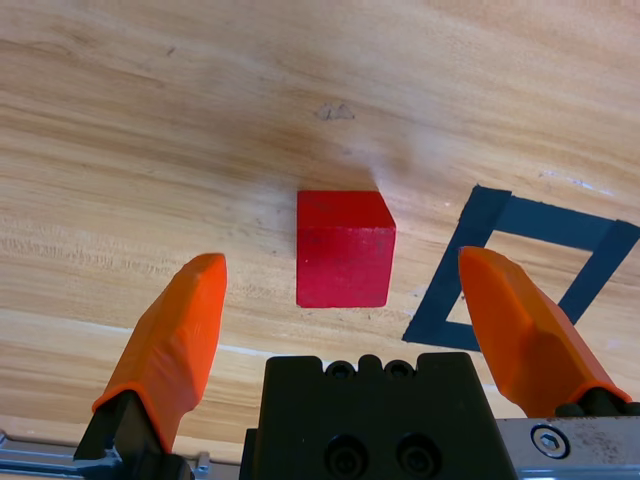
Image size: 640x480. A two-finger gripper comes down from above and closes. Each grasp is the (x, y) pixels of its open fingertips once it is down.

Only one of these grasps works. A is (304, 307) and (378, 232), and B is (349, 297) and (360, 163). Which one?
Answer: B

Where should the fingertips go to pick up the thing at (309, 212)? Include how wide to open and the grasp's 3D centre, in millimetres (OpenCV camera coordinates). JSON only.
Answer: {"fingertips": [[274, 236], [401, 236]], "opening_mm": 62, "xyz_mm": [10, -3, 190]}

